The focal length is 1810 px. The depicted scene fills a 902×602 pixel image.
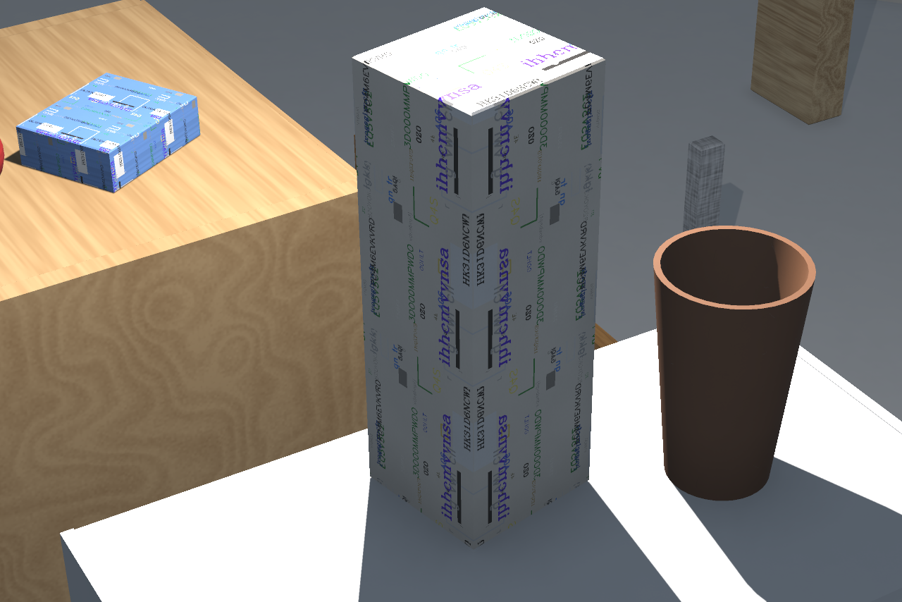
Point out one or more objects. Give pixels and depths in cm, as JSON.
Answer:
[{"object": "box", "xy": [108, 132], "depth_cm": 114.5}]

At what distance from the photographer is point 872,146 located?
12.806 feet

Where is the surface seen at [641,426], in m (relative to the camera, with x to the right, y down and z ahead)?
(0.089, 0.059, 0.848)

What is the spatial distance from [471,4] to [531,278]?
3.920 meters

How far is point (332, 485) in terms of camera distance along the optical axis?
2.666 feet

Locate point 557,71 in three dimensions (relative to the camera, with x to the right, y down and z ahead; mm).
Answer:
(41, -88, 692)

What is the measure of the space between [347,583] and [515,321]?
0.133m

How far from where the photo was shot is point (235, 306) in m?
1.125

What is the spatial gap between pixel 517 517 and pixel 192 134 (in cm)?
49.9

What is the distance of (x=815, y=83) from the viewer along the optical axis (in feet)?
12.919

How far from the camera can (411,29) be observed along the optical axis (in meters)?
4.447

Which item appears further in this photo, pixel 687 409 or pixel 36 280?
pixel 36 280

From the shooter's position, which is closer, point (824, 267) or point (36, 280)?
point (36, 280)

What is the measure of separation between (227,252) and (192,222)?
2.9cm

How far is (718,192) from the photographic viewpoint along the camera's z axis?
3182 millimetres

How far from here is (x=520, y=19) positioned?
449.4 cm

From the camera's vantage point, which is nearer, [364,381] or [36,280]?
[36,280]

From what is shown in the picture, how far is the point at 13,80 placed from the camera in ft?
4.197
